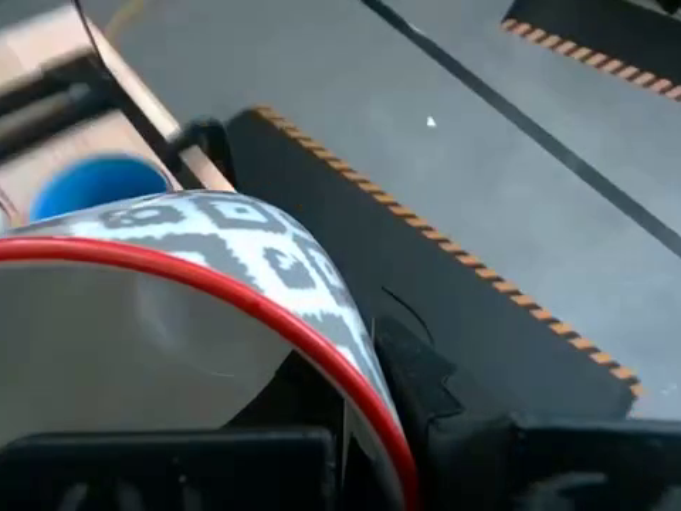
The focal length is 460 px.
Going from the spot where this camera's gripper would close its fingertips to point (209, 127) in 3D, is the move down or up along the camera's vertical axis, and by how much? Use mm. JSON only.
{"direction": "up", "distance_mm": 146}

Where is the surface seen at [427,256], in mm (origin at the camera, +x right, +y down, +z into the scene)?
(257, 2, 1394)

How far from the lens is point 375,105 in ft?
5.547

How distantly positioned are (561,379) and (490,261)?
38.0 centimetres

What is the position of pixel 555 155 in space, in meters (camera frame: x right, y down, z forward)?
(0.752, -0.352, 1.665)

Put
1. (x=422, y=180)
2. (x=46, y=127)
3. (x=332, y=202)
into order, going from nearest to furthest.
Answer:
(x=46, y=127) < (x=332, y=202) < (x=422, y=180)

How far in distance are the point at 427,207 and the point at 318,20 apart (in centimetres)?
97.2

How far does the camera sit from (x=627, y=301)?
1.412m

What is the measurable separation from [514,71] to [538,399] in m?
1.281

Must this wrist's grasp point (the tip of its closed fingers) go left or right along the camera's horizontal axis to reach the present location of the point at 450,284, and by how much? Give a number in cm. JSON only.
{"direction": "right", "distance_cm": 31.1}

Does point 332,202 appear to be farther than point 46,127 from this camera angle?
Yes

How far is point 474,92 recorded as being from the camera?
1.771 meters

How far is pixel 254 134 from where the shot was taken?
153.9cm

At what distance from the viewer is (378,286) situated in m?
1.319

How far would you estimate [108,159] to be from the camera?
291 millimetres

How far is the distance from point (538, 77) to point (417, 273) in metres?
1.057

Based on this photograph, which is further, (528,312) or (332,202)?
(332,202)

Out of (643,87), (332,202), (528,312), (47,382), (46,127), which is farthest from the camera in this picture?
(643,87)

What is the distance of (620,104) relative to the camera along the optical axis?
1.809 m

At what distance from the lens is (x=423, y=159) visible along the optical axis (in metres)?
1.594

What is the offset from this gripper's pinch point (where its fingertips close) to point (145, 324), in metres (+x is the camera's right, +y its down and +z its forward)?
(-0.061, 0.001, 0.022)

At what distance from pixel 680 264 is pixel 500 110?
77.5cm

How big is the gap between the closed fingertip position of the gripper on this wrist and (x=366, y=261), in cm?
124.4

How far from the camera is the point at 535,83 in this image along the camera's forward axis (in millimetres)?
1835

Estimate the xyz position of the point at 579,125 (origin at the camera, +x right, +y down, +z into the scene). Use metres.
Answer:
(0.872, -0.476, 1.739)

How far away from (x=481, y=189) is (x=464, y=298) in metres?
0.423

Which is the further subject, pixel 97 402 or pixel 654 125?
pixel 654 125
